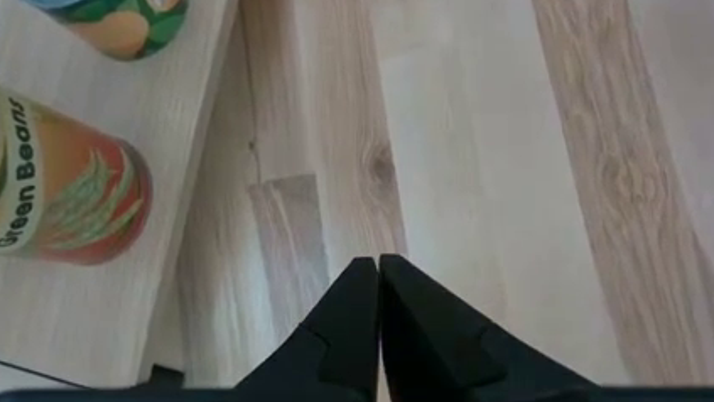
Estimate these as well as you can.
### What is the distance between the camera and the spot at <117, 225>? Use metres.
0.243

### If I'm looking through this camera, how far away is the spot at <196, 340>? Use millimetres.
297

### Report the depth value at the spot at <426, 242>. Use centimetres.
28.5

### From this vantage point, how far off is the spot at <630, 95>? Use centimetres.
28.1

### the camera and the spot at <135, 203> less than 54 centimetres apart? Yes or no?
Yes.

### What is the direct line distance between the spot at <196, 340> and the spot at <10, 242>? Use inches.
4.9

